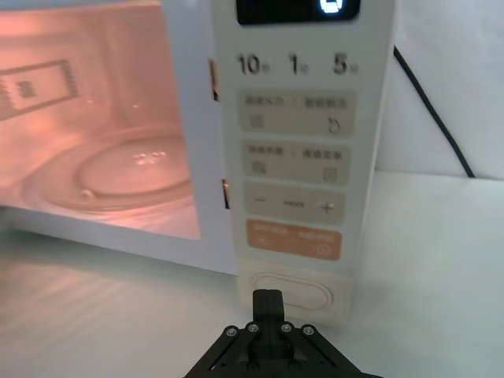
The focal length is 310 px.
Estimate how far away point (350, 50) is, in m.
0.132
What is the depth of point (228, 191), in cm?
18.9
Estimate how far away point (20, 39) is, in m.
0.388
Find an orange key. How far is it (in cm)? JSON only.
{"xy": [294, 239], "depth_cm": 19.1}
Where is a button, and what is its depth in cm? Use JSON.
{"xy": [293, 291], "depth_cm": 21.4}
